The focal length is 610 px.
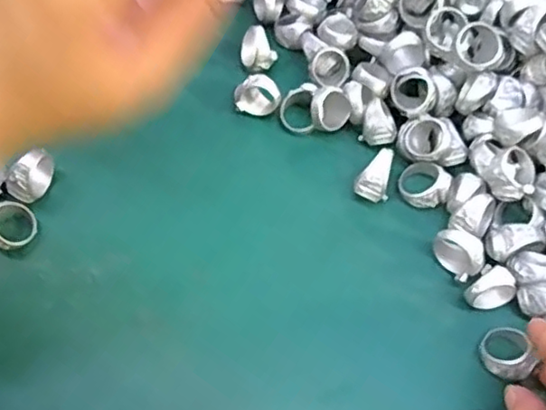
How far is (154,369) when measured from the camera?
308 millimetres

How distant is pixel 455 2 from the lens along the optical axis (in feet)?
1.21

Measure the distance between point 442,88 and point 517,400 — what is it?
179mm

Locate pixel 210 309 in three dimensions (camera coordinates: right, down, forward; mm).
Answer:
(-34, 56, 321)

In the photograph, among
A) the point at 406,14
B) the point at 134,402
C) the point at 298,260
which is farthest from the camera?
the point at 406,14

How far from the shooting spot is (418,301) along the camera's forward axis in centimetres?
32.9

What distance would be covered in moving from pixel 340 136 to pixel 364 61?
4.9 cm

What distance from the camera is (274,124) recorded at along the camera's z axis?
1.222ft

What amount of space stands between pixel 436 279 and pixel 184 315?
137mm

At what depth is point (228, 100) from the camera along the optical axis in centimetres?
37.6

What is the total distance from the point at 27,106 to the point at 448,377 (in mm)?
235

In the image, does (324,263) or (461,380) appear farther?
(324,263)

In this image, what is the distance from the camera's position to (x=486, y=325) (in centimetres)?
31.9

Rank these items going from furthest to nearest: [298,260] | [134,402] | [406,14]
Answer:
[406,14]
[298,260]
[134,402]

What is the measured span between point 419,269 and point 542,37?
140mm

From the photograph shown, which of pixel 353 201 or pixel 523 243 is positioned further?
pixel 353 201

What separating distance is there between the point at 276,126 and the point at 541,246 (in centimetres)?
16.4

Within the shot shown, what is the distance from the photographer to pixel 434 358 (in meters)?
0.31

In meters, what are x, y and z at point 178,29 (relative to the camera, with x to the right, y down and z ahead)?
(-0.031, -0.056, 0.201)

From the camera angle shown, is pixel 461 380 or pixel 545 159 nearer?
pixel 461 380

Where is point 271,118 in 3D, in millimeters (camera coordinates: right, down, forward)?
(-1, -52, 372)

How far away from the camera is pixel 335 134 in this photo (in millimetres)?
371

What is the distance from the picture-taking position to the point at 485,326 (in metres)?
0.32
